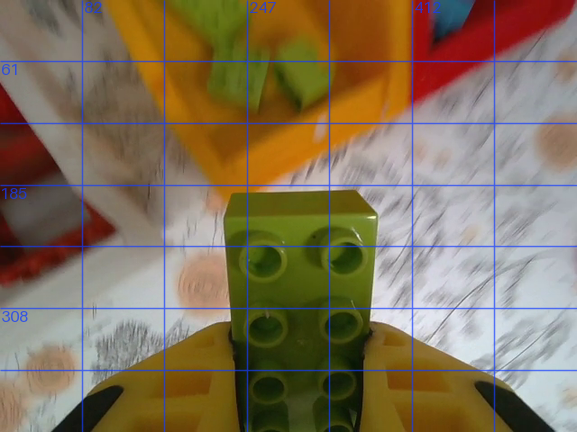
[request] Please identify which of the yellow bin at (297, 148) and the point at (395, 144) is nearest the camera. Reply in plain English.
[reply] The yellow bin at (297, 148) is closer to the camera.
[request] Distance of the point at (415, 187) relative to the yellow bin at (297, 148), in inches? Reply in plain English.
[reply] I get 3.6in.
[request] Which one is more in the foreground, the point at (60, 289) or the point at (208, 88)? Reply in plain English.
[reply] I'd say the point at (60, 289).
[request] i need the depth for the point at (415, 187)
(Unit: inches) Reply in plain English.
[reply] Looks like 9.2in.
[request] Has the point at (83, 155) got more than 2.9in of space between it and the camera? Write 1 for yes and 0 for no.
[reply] 1
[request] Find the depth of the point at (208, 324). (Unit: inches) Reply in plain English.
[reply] The point at (208, 324) sits about 8.6in away.
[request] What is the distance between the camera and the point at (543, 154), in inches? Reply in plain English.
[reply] It's 9.6in away.
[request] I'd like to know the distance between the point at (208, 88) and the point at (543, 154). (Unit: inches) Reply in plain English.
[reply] 9.1in or so.
